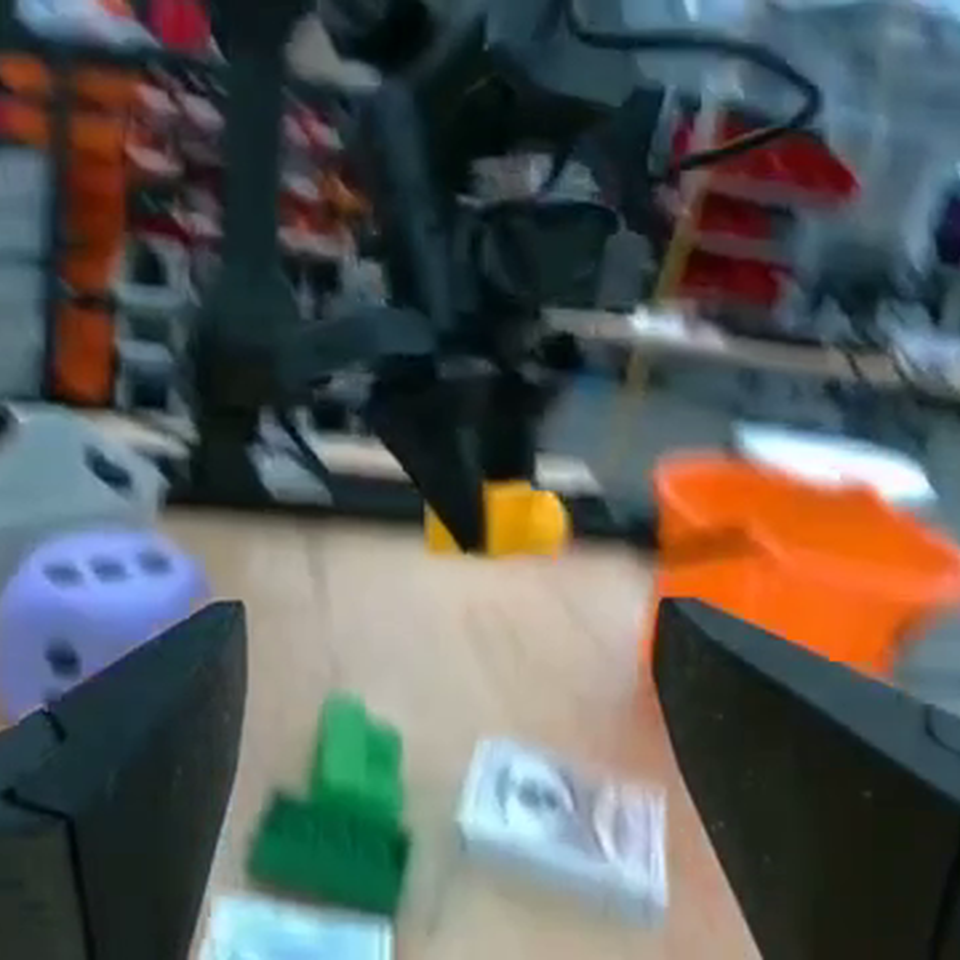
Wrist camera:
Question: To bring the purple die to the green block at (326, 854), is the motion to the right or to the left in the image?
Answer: right

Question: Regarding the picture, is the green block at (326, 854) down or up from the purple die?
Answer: down

